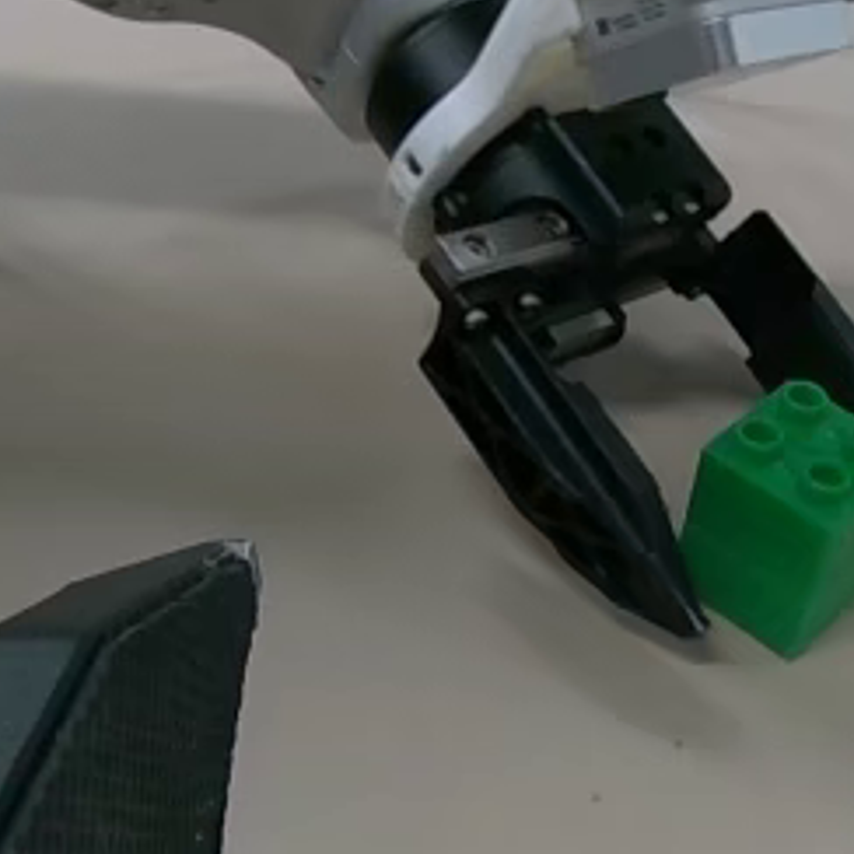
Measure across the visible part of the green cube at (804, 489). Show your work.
Physical size ≈ 4.5 cm
Edge pixels: (724, 613), (852, 416)
Size in the image = sqrt((852 - 724)^2 + (613 - 416)^2) = 235 px
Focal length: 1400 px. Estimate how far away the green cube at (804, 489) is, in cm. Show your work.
Distance = focal length * physical size / size in the image = 1400 * 4.5 / 235 = 26.8 cm
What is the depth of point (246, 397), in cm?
30.7
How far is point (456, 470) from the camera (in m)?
0.30
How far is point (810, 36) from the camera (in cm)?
25.0
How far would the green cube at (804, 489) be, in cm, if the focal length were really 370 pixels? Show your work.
Distance = focal length * physical size / size in the image = 370 * 4.5 / 235 = 7.1 cm
